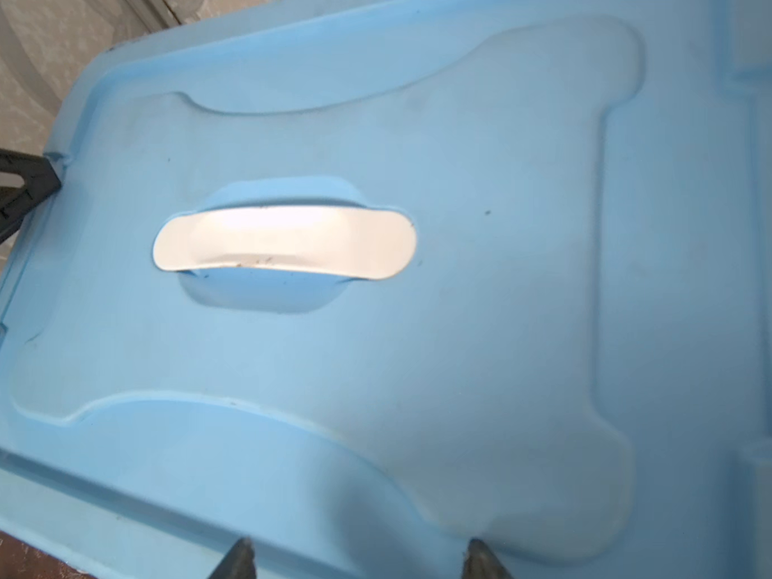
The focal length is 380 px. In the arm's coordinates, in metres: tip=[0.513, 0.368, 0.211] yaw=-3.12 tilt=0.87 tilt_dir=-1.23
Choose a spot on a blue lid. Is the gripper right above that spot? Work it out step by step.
Blue lid: pixel (597, 391)
Spot straight below the gripper: (367, 546)
Gap right in the picture ≈ 0.064 m
Gap up in the picture ≈ 0.037 m
Picture right, in the arm's axes = (cos(yaw), sin(yaw)) = (cos(-3.12), sin(-3.12)) = (-1.000, -0.022)
Picture up, in the arm's axes = (-sin(yaw), cos(yaw)) = (0.022, -1.000)
Move = gap right × picture right + gap up × picture up = 0.064 × (-1.000, -0.022) + 0.037 × (0.022, -1.000) = (-0.063, -0.038) m
New position = tip + move = (0.513, 0.368) + (-0.063, -0.038) = (0.450, 0.330) m
Distance to move = √((-0.063)² + (-0.038)²) = 0.074 m
Lined up (within 0.02 m)? 0.074 ≥ 0.02, so no
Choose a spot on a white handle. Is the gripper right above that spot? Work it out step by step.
White handle: pixel (320, 239)
Spot straight below the gripper: (367, 546)
Gap right in the picture ≈ -0.015 m
Gap up in the picture ≈ 0.096 m
Picture right, in the arm's axes = (cos(yaw), sin(yaw)) = (cos(-3.12), sin(-3.12)) = (-1.000, -0.022)
Picture up, in the arm's axes = (-sin(yaw), cos(yaw)) = (0.022, -1.000)
Move = gap right × picture right + gap up × picture up = -0.015 × (-1.000, -0.022) + 0.096 × (0.022, -1.000) = (0.017, -0.096) m
New position = tip + move = (0.513, 0.368) + (0.017, -0.096) = (0.530, 0.272) m
Distance to move = √(0.017² + (-0.096)²) = 0.097 m
Lined up (within 0.02 m)? 0.097 ≥ 0.02, so no
